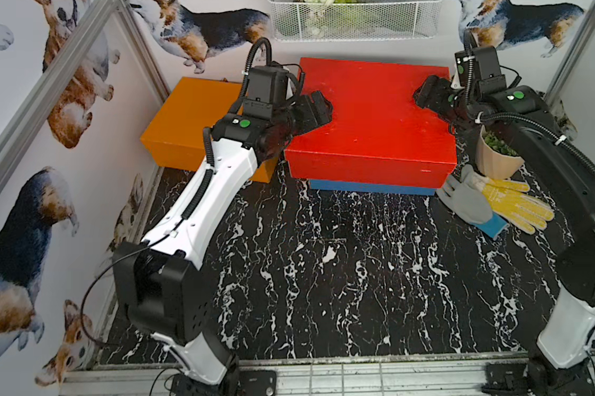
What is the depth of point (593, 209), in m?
0.491
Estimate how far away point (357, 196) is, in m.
1.040
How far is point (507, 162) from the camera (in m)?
0.987
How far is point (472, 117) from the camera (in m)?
0.626
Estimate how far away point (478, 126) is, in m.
0.616
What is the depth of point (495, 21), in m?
1.068
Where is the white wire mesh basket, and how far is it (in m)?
(405, 5), 0.857 m
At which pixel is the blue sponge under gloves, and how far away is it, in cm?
(495, 225), 97.4 cm
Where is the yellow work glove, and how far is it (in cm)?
(504, 198), 101.9 cm
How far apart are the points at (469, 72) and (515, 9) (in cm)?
51.7
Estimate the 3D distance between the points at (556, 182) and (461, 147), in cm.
61.9
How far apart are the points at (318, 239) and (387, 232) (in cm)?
17.1
